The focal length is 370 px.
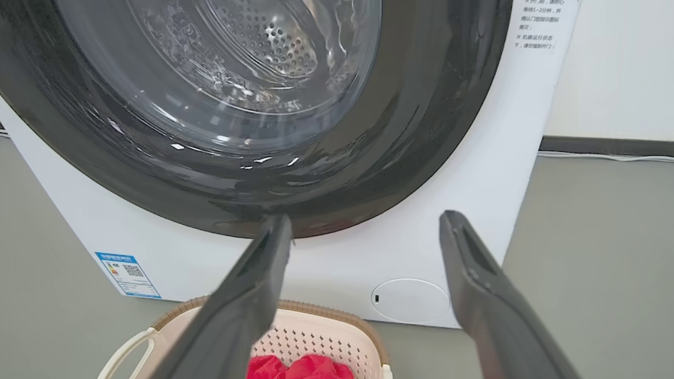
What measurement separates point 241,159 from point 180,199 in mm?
96

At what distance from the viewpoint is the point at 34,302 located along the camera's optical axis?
0.68m

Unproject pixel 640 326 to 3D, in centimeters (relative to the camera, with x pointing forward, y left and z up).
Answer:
(50.8, -43.1, -19.6)

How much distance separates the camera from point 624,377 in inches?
18.44

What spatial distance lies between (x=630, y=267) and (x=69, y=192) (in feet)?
2.74

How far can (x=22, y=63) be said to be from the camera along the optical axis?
0.37 m

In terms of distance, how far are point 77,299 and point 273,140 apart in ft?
1.73

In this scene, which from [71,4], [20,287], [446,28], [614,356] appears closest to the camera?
[446,28]

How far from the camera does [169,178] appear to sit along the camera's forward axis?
1.439 feet

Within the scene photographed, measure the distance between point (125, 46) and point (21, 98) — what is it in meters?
0.12

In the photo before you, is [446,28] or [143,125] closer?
[446,28]

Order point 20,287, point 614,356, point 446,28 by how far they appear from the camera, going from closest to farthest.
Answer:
point 446,28, point 614,356, point 20,287

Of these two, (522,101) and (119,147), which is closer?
(522,101)

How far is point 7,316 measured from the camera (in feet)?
2.17

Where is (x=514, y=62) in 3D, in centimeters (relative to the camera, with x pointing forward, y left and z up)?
(27.8, -14.1, 10.0)

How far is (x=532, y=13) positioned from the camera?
25.2 centimetres

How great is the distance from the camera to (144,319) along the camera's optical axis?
62.2 cm

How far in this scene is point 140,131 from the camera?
1.379ft

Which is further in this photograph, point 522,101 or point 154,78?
point 154,78

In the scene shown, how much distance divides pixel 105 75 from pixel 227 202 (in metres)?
0.18

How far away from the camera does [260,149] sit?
15.80 inches

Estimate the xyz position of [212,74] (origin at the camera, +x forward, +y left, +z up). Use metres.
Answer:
(0.408, 0.135, 0.126)

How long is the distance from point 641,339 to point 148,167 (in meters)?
0.68
